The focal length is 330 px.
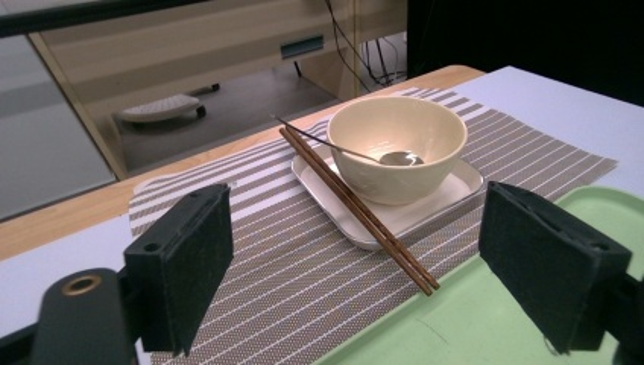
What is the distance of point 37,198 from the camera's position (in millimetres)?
1189

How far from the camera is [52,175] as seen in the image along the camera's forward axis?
1172 millimetres

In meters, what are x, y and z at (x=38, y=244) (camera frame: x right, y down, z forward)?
(-0.279, 0.062, 0.322)

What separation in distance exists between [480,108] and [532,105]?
0.220ft

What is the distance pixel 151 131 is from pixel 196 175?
5.040 ft

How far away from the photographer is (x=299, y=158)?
1.166 ft

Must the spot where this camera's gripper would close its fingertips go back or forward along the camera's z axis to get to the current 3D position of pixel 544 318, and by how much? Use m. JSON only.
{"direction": "back", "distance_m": 0.038}

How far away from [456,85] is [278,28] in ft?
3.37

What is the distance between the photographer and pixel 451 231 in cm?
27.8

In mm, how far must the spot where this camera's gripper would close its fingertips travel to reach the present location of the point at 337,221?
185

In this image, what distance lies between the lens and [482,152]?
0.36 metres

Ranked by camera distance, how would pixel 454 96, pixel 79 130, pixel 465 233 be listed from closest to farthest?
pixel 465 233 → pixel 454 96 → pixel 79 130

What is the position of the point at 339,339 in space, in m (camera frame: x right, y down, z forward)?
(0.012, 0.104, 0.216)

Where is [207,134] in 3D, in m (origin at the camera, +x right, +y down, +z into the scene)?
(-0.566, -0.234, 1.628)

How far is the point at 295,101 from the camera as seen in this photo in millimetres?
1841

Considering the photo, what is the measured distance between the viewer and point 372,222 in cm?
26.4

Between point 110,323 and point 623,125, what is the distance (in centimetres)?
51.8

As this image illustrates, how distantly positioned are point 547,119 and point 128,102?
1.30m

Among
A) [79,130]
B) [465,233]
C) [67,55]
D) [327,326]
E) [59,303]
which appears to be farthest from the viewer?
[79,130]

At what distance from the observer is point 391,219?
11.46 inches

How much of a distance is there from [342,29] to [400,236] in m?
1.41

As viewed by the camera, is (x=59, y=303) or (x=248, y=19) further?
(x=248, y=19)

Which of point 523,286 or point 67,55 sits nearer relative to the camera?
point 523,286

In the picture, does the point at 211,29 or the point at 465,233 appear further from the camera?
the point at 211,29

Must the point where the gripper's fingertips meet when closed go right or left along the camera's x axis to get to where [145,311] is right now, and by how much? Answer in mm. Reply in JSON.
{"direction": "left", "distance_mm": 45}

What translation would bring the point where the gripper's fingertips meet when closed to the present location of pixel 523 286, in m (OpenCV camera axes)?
(0.039, 0.019, -0.032)

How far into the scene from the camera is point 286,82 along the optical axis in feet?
6.74
